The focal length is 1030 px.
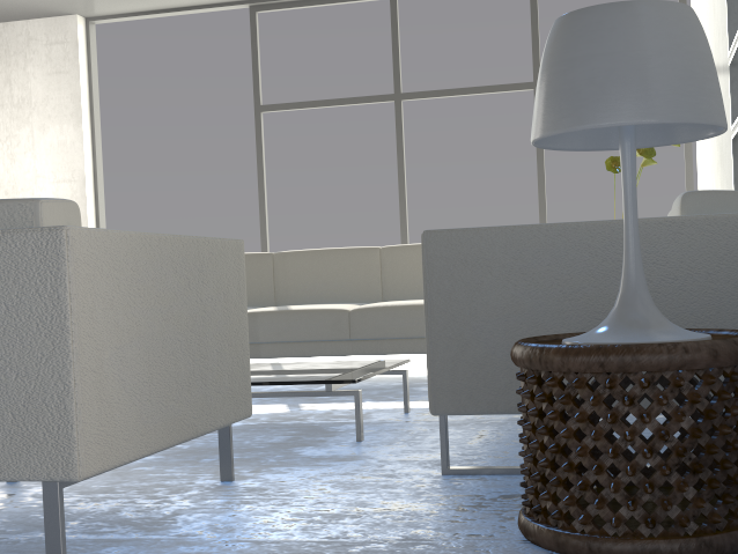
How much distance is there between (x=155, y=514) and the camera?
7.22 feet

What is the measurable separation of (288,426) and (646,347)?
2.03 metres

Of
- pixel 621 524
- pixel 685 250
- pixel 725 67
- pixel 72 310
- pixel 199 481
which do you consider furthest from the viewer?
pixel 725 67

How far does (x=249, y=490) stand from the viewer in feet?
7.87

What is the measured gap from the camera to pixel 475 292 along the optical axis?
7.82 feet

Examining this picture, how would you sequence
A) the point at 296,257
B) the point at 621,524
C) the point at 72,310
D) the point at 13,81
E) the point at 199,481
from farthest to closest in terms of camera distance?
1. the point at 13,81
2. the point at 296,257
3. the point at 199,481
4. the point at 72,310
5. the point at 621,524

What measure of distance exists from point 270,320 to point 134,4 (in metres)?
3.62

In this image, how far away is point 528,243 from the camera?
2.35m

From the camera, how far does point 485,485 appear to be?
2316mm

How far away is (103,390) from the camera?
1852 millimetres

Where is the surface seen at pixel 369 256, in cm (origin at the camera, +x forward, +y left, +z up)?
(515, 0, 10)

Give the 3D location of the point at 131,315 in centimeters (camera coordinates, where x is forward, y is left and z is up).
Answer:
(196, 45, -7)

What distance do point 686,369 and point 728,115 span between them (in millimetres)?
2268

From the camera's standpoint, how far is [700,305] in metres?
2.25

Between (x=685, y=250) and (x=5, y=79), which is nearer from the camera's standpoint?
(x=685, y=250)

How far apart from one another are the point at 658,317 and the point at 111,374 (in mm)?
990

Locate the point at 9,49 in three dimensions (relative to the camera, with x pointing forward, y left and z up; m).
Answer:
(7.69, 2.62, 1.66)

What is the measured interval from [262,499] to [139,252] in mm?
648

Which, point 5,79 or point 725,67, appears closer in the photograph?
point 725,67

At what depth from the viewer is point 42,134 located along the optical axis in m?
7.63

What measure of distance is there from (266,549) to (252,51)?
5.94m

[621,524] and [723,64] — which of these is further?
[723,64]

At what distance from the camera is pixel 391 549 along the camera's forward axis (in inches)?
70.8
